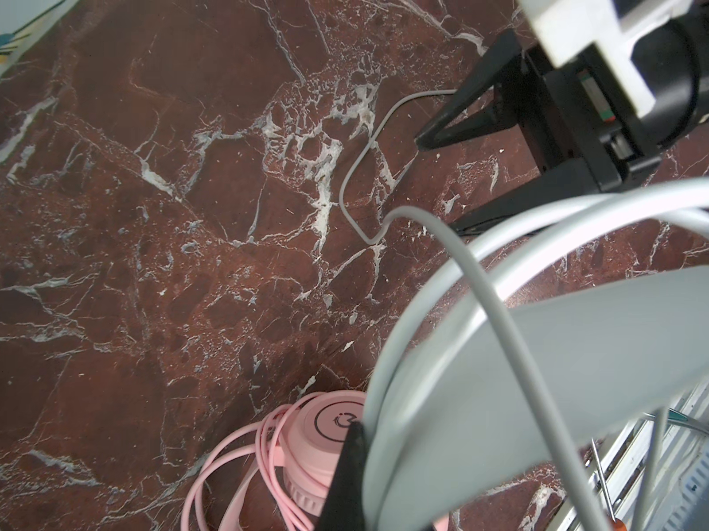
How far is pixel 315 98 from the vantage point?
0.318 meters

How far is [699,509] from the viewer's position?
12.65 inches

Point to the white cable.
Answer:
(494, 322)

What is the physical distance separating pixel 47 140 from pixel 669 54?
0.477m

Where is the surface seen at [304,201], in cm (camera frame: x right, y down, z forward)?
(-5.1, -6.2, 31.5)

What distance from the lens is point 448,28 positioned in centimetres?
32.8

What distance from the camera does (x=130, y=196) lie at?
0.306 meters

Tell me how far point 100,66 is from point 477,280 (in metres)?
0.411

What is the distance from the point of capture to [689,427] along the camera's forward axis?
32.9 cm

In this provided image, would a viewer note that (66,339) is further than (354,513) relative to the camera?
Yes

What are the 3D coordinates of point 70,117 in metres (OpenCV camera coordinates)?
(-0.272, -0.133, 0.304)

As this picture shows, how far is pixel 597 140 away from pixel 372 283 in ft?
0.716

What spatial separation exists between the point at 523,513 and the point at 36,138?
0.616 meters

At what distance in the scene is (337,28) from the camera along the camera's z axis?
321mm

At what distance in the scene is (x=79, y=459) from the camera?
299 millimetres

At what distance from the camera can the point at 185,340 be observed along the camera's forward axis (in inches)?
12.05

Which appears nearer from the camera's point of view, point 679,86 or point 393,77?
point 679,86
